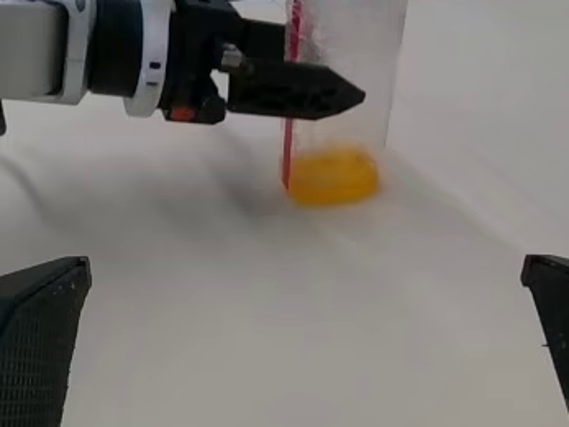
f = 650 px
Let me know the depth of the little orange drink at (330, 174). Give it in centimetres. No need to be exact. 37 cm.
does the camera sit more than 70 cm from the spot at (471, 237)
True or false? False.
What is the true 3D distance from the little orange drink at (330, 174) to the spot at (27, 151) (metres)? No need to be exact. 0.19 m.
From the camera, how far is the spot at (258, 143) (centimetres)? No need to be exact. 43 cm.
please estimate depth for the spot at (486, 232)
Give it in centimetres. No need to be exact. 37 cm.
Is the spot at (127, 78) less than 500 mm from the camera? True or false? True.
